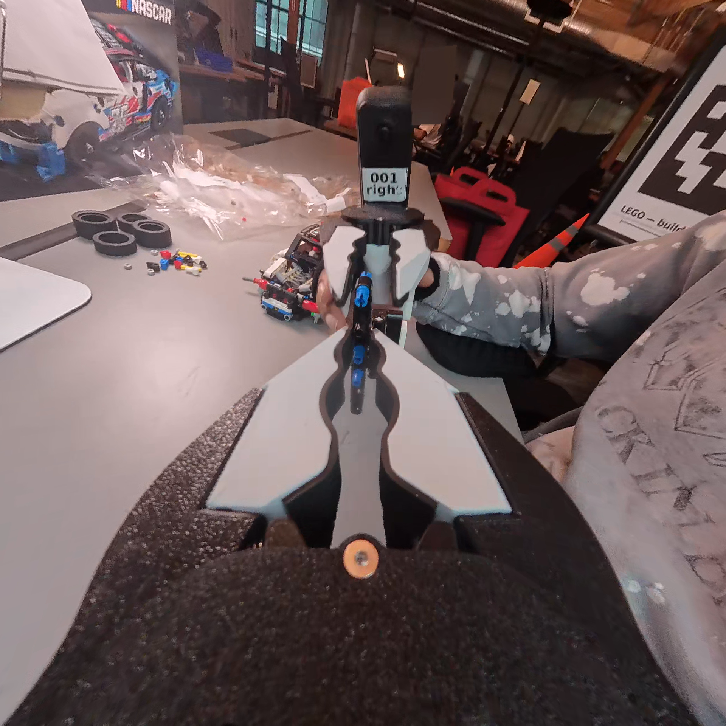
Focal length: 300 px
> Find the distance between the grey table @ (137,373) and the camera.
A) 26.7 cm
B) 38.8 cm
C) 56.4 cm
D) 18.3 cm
A
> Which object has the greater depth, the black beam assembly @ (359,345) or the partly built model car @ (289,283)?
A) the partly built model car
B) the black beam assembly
A
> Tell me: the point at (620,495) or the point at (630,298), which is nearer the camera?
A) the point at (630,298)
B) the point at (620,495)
B
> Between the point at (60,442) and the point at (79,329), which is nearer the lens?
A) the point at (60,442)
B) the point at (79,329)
A
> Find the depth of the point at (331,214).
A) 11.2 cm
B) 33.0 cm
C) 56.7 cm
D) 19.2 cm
C
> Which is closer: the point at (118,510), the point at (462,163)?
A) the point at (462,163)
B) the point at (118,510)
B
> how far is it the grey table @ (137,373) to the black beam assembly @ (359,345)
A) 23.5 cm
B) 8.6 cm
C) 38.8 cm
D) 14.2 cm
A
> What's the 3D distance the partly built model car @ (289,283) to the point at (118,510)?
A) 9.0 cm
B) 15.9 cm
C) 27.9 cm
C
